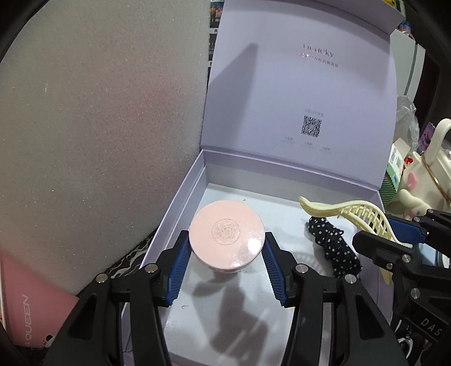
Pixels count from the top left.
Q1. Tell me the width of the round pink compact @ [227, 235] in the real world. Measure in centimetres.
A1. 4.9

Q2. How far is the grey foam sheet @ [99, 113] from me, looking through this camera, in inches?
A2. 3.1

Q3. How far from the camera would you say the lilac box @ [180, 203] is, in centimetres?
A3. 16.0

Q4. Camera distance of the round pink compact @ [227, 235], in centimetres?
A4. 10.8

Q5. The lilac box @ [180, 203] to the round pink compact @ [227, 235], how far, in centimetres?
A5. 6.9

